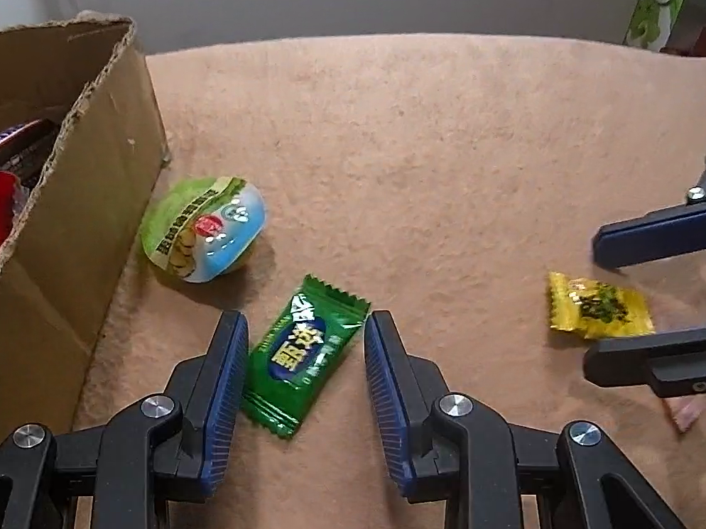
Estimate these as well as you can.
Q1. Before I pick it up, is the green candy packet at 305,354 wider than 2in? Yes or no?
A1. no

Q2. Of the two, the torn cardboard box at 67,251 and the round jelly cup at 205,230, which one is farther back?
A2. round jelly cup

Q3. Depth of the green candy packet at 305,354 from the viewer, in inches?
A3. 4.8

